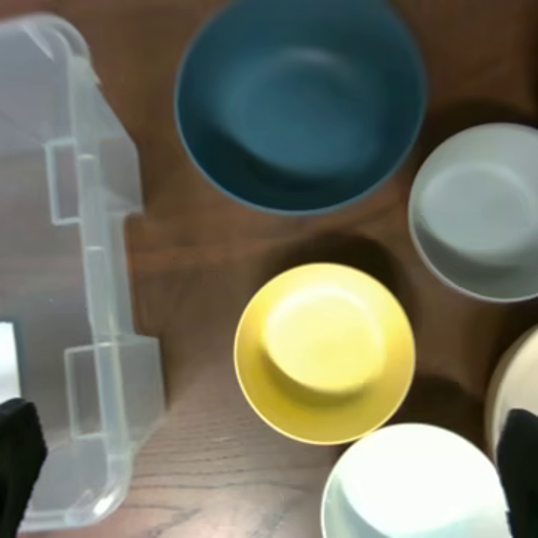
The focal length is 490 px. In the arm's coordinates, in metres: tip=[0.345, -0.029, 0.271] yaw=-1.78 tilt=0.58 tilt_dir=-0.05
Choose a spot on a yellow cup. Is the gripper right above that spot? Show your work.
Yellow cup: pixel (325, 356)
Where the gripper would land: (302, 366)
Offset right in the picture: about 0.017 m
Offset up in the picture: about 0.008 m
Picture right, in the arm's axes = (cos(yaw), sin(yaw)) = (cos(-1.78), sin(-1.78)) = (-0.208, -0.978)
Picture up, in the arm's axes = (-sin(yaw), cos(yaw)) = (0.978, -0.208)
Move = offset right * picture right + offset up * picture up = 0.017 * (-0.208, -0.978) + 0.008 * (0.978, -0.208) = (0.004, -0.018) m
Target = tip + move = (0.345, -0.029) + (0.004, -0.018) = (0.349, -0.047) m
Length of the move = sqrt(0.004^2 + (-0.018)^2) = 0.018 m
Lined up (within 0.02 m)? 0.018 < 0.02, so yes
